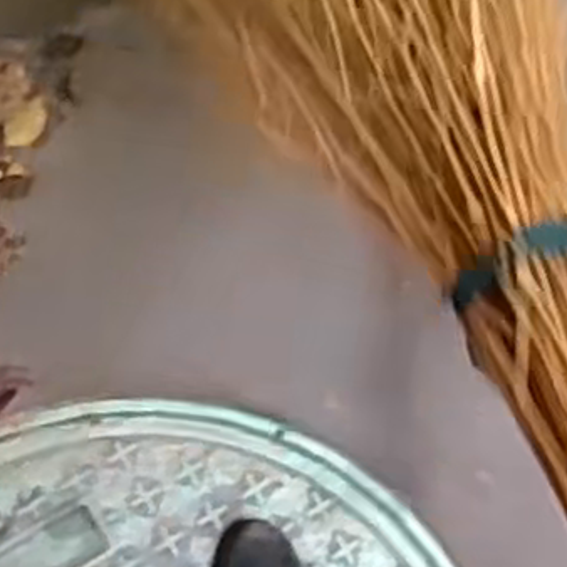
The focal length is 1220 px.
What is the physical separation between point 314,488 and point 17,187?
17.58 inches

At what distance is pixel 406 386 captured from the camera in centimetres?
131.8

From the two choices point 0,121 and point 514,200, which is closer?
point 514,200

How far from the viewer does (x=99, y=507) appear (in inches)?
50.35

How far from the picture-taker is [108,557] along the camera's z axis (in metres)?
1.279

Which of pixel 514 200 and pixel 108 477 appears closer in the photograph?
pixel 514 200

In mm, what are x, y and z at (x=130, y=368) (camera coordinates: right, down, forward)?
(-161, 88, 1289)

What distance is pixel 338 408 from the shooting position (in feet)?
4.322

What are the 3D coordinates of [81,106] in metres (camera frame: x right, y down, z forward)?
(-0.217, -0.189, 1.290)

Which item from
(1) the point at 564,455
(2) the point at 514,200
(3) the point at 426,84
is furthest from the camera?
(3) the point at 426,84

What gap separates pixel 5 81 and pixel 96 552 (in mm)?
500

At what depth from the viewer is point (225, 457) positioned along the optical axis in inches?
50.84

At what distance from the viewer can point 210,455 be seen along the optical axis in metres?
1.291

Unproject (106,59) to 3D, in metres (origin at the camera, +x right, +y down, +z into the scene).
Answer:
(-0.191, -0.241, 1.293)

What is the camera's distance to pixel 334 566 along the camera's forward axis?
51.49 inches

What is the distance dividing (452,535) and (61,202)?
54.7 cm

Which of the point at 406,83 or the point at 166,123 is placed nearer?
the point at 406,83

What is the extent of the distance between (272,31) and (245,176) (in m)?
0.455

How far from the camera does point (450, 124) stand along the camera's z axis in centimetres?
70.9

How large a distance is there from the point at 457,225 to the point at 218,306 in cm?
65.0

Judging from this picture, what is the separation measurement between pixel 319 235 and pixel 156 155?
0.638ft

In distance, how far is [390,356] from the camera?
1315 mm

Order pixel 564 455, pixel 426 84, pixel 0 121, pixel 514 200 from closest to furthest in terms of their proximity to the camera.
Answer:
pixel 564 455 → pixel 514 200 → pixel 426 84 → pixel 0 121
